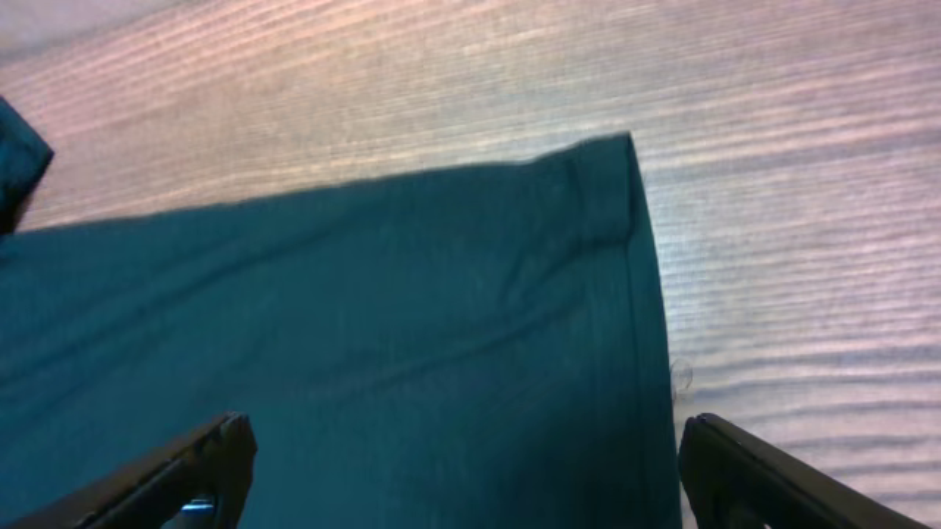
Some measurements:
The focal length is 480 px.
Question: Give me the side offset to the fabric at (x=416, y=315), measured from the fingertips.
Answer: It comes to 2.4 centimetres to the left.

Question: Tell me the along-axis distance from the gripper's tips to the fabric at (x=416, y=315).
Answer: That'd be 12.2 centimetres.

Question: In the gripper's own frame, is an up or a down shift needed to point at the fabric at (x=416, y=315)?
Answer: Shift down.

